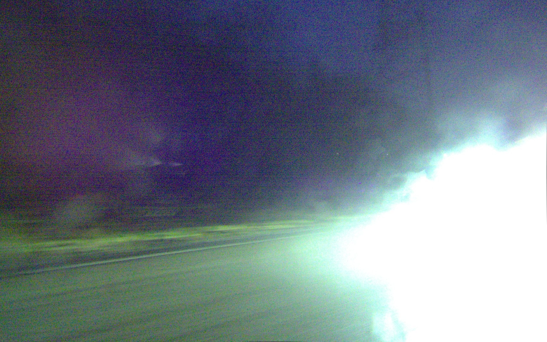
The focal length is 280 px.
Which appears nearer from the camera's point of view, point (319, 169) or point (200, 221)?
point (200, 221)

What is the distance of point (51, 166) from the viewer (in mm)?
9210

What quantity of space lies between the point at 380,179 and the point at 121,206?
1419cm

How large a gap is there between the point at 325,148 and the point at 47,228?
11995mm

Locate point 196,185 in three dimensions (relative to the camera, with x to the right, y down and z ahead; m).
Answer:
(-3.04, 0.46, 10.82)

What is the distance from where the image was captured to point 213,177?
11596 mm

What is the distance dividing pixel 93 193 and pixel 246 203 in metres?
5.01

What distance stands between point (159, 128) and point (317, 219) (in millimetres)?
7169

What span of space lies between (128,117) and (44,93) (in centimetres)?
226

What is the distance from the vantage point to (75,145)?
9300 mm

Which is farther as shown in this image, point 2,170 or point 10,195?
point 2,170

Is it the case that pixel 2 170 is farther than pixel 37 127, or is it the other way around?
pixel 37 127

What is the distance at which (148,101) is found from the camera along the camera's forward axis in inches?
387

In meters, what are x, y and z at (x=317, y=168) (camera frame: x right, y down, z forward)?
(2.38, -0.26, 15.93)

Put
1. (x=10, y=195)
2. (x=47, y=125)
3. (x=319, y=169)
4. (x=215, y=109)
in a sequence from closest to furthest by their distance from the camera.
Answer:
(x=10, y=195) → (x=47, y=125) → (x=215, y=109) → (x=319, y=169)

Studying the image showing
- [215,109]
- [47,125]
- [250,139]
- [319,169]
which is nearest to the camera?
[47,125]

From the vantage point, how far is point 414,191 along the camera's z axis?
56.1ft

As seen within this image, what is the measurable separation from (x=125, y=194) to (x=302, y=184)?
7.73m

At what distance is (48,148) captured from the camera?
32.3 ft

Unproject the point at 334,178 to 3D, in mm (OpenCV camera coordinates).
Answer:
(3263, 280, 15606)

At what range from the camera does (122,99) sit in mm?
9030

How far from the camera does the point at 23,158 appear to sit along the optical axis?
865 cm

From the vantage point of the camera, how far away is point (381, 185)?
16.5m
